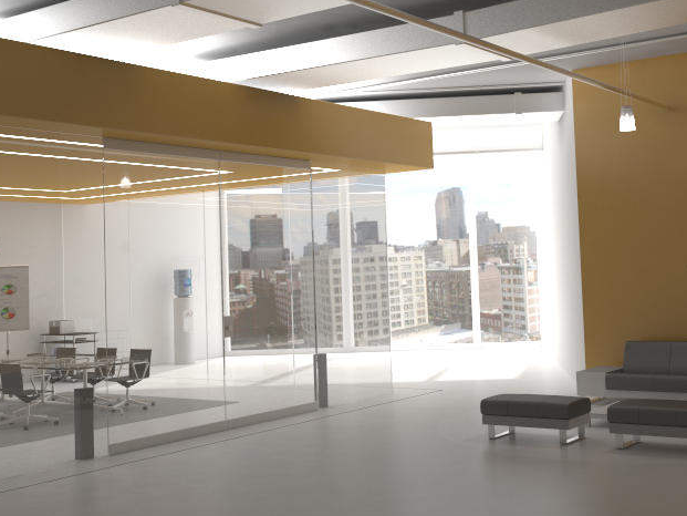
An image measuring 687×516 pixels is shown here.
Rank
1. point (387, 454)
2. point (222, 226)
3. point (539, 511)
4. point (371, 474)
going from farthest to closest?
point (222, 226)
point (387, 454)
point (371, 474)
point (539, 511)

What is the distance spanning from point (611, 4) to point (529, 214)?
42.9 ft

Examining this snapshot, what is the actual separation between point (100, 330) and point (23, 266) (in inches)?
43.8

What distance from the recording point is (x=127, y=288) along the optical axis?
10549mm

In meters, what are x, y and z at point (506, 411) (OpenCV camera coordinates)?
(1.67, 1.57, 10.10)

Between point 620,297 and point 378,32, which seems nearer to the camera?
point 378,32

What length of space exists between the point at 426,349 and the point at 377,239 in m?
7.96

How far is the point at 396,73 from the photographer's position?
437 inches

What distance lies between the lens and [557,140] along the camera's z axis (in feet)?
52.6

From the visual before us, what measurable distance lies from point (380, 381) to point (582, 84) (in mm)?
5074

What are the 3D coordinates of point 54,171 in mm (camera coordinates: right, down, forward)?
(-2857, -865, 9847)

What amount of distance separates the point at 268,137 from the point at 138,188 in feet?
5.76

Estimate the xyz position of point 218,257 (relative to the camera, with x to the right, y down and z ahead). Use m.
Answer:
(-1.47, -0.01, 11.64)

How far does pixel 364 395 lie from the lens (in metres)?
13.8

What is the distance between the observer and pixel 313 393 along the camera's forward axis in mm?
12961

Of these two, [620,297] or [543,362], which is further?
[543,362]

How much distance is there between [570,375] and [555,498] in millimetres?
8300

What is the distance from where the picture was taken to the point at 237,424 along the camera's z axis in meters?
11.8

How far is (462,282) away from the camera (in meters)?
21.7

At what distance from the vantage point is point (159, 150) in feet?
35.9

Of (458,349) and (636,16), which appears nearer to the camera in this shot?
(636,16)

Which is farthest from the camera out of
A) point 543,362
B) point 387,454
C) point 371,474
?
point 543,362

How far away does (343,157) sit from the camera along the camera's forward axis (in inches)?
505
